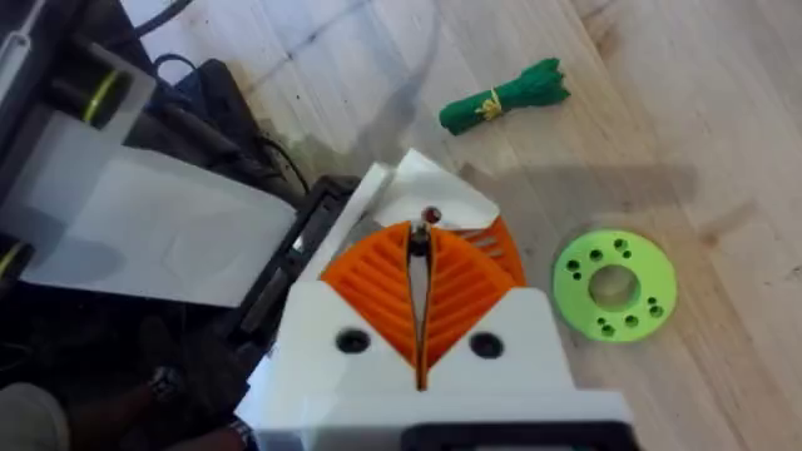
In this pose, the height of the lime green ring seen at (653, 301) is 0.02 m.
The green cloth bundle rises 0.03 m from the work surface.
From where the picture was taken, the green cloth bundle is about 0.35 m away.
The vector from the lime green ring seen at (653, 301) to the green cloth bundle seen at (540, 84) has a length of 0.19 m.
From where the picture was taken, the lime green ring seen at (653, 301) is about 0.36 m away.
